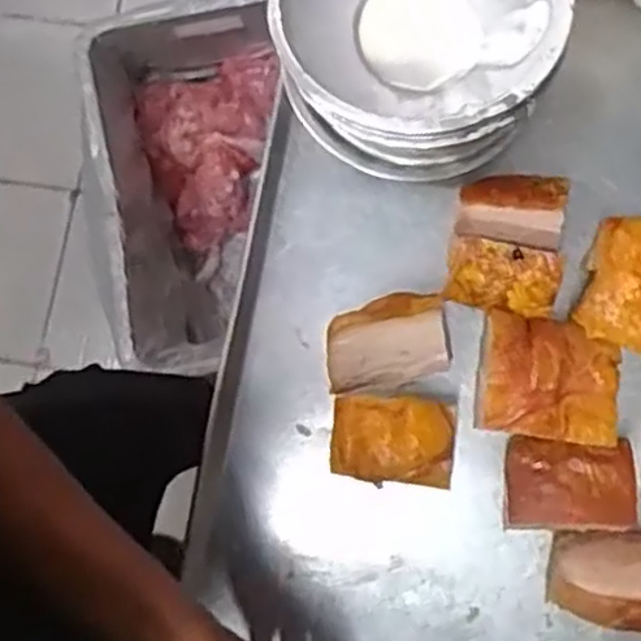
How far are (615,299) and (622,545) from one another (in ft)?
0.526

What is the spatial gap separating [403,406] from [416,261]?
0.348ft

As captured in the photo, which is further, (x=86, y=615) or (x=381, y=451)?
(x=381, y=451)

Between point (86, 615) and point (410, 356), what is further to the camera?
point (410, 356)

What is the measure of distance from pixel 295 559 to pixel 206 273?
33.63 inches

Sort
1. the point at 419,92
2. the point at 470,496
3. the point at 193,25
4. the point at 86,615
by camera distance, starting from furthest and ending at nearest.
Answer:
the point at 193,25 → the point at 470,496 → the point at 419,92 → the point at 86,615

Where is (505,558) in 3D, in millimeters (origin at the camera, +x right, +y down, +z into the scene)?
(127, 160, 585)

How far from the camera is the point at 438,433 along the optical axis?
0.536m

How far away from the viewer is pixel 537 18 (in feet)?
1.578

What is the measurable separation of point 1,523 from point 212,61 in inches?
40.61

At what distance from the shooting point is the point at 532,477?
0.545 metres

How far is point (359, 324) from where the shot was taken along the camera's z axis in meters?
0.552

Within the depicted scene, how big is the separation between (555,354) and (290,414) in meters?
0.189

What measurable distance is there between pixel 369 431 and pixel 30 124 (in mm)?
1191

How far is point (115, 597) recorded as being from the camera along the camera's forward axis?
1.454ft

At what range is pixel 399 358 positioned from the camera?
558 mm

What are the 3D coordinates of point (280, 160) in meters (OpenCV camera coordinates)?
(-0.029, -0.119, 0.616)

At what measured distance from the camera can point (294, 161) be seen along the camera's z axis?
0.611m

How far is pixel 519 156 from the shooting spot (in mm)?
586

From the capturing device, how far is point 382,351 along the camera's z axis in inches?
21.93

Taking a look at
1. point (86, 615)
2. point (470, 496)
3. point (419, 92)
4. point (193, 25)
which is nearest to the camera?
point (86, 615)

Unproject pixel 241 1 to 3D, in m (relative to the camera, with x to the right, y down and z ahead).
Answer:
(-0.115, -0.461, 1.179)

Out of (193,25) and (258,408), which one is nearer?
(258,408)
